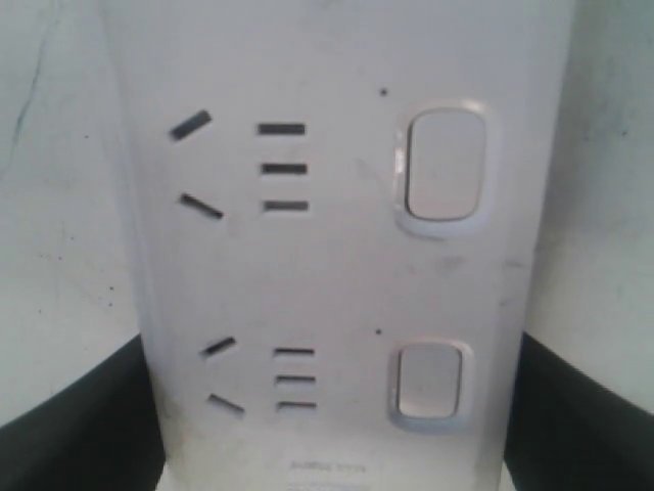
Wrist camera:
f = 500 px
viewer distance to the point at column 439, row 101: 3 inches
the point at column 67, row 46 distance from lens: 4 inches
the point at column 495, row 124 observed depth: 3 inches
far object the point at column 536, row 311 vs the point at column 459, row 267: the point at column 536, row 311
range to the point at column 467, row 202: 3 inches
